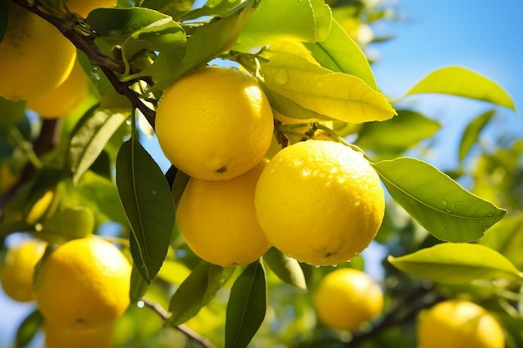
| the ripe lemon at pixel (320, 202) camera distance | 499 mm. |
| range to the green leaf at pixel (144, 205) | 538 mm. |
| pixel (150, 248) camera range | 530 mm. |
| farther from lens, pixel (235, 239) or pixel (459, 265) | Pixel (459, 265). |
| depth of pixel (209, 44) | 514 mm. |
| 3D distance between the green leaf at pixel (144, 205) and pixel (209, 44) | 99 mm. |
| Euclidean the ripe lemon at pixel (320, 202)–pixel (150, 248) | 102 mm. |
